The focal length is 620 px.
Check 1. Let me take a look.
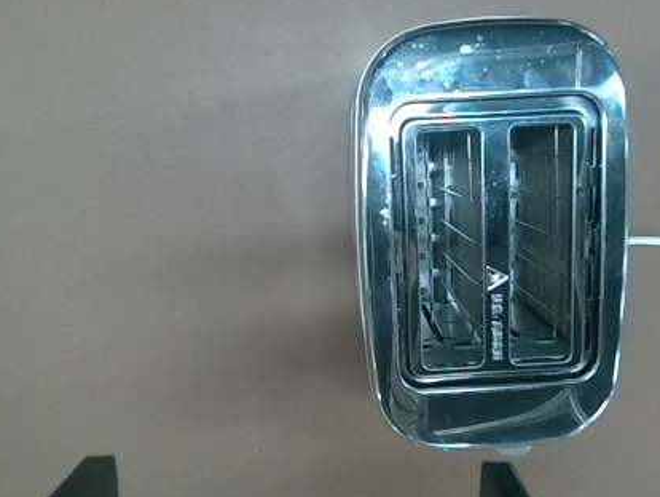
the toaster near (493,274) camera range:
14.0in
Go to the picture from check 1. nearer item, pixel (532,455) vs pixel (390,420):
pixel (390,420)
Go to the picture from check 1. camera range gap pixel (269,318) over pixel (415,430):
7.0in
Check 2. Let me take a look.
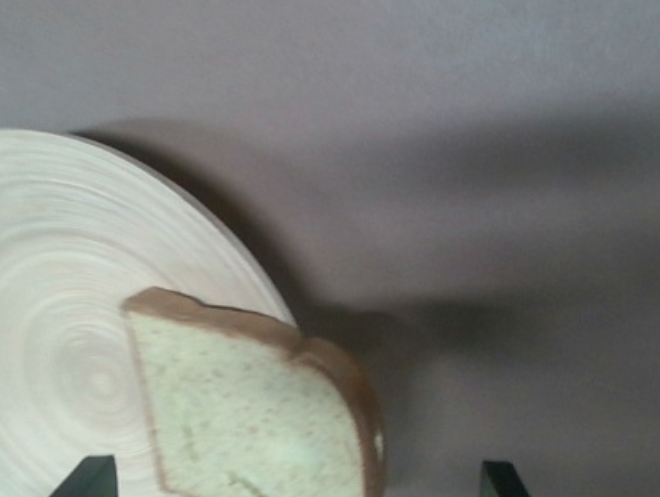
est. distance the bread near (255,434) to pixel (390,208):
4.9in
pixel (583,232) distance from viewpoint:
10.7in
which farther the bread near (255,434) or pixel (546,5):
the bread near (255,434)
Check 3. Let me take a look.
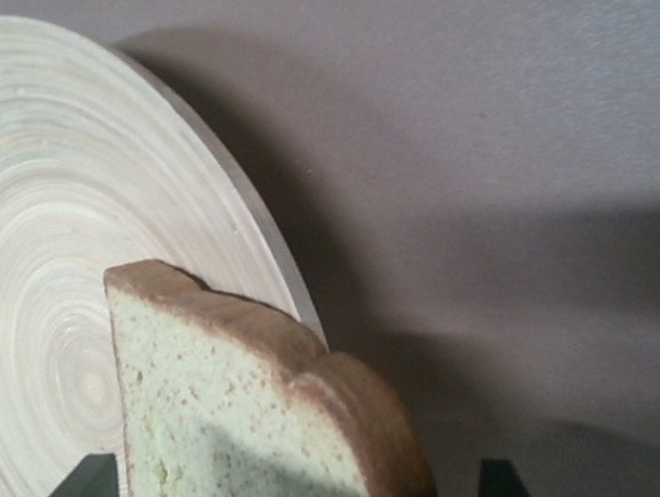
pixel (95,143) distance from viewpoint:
9.1in
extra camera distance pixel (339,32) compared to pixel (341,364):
1.8in
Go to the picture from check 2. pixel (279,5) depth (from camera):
11.2in
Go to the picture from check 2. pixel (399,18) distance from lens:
10.6in
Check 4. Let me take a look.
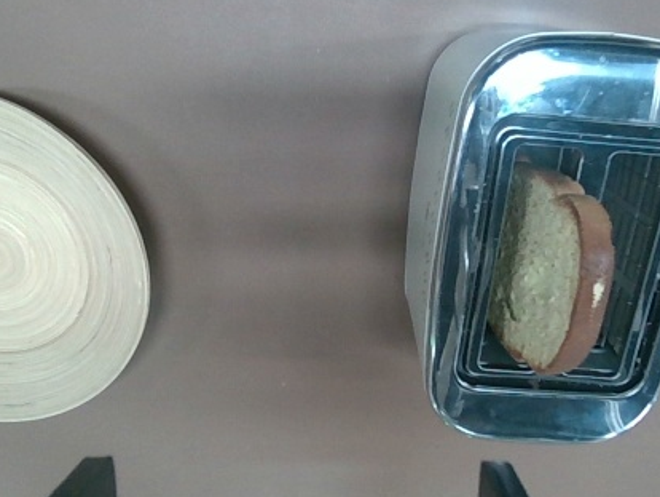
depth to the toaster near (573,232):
12.0in
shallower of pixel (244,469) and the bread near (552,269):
the bread near (552,269)
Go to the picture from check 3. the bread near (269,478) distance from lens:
6.3in
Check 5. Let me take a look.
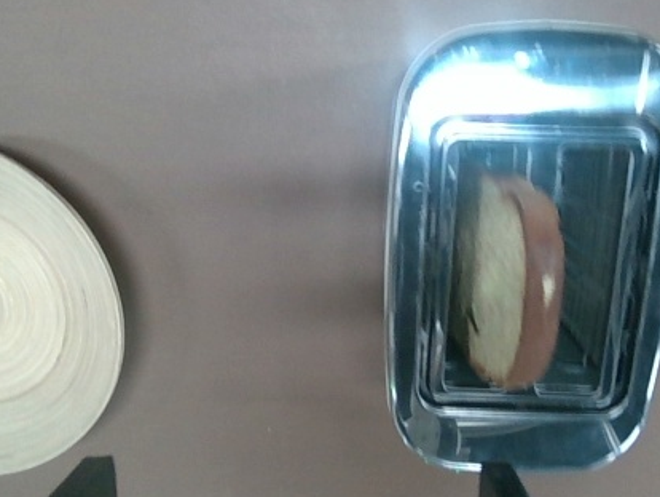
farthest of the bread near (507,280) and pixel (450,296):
pixel (450,296)
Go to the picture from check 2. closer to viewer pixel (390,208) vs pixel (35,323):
pixel (390,208)
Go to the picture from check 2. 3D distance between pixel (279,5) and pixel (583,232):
6.8in
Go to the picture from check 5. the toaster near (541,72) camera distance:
12.0in
